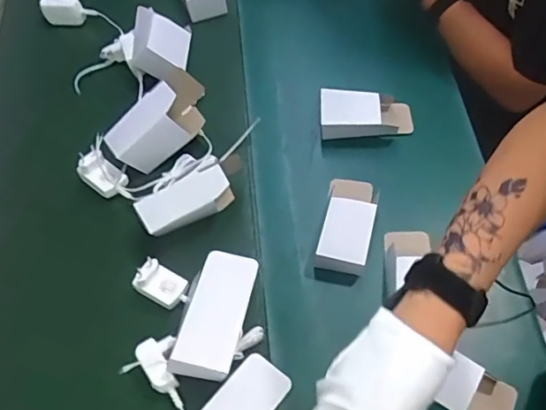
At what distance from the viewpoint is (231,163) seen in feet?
2.254

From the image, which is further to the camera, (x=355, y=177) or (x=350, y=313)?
(x=355, y=177)

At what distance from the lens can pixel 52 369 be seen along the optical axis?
75.8cm

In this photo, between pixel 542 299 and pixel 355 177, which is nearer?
pixel 355 177

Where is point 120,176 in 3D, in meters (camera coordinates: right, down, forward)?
(-0.207, -0.038, 0.740)

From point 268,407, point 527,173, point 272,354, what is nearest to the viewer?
point 527,173

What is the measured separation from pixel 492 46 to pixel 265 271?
18.60 inches

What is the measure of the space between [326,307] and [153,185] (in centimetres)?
29.7

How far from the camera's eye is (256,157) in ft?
2.460

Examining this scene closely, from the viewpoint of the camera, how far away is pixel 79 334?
30.46 inches

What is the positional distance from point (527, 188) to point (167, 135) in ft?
1.602

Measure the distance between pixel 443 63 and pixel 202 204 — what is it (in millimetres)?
463

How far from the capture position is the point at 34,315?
77.1 centimetres

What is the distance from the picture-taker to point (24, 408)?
73.6cm

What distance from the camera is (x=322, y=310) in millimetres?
639

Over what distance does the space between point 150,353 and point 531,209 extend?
443mm

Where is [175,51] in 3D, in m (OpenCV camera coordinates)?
(-0.145, -0.236, 0.813)

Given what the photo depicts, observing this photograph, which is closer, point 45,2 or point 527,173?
point 527,173

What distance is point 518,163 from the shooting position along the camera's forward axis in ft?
1.300

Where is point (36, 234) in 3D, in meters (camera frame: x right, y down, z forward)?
(-0.331, 0.045, 0.771)

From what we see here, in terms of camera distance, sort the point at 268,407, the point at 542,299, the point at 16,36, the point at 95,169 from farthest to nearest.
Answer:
the point at 542,299 → the point at 16,36 → the point at 95,169 → the point at 268,407

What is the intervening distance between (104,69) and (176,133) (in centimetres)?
21.9

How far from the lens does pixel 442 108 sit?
0.752 meters
